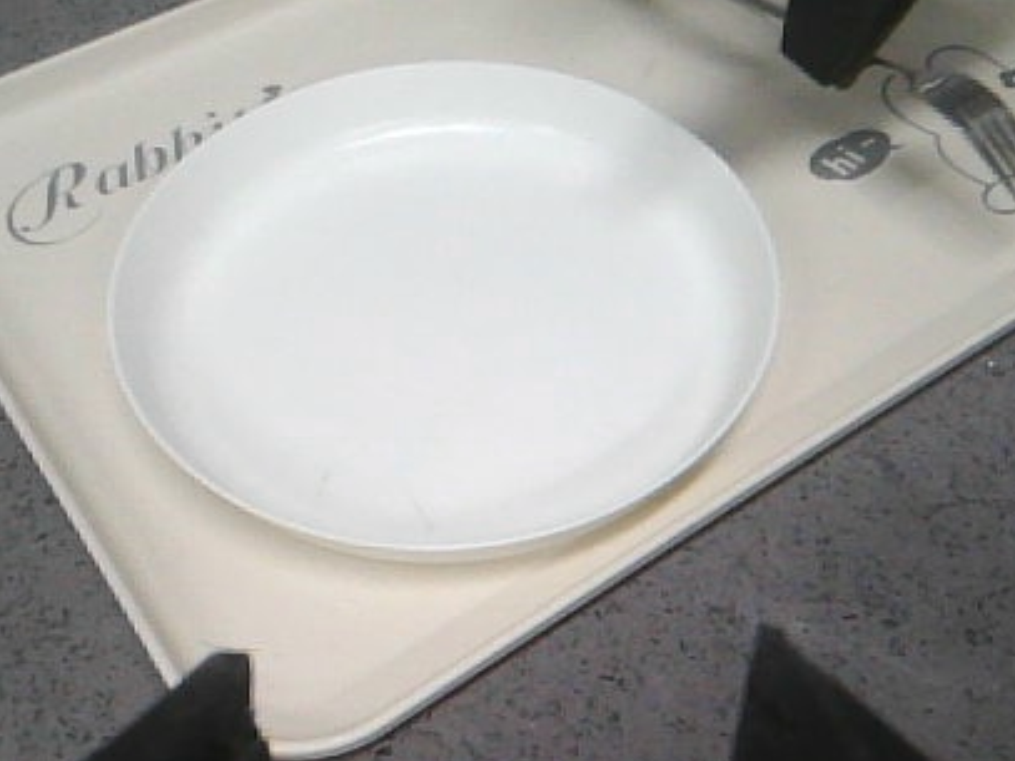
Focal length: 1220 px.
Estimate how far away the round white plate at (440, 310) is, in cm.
33.2
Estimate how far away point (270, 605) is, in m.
0.300
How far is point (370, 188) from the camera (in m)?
0.383
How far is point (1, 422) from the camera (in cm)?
33.6
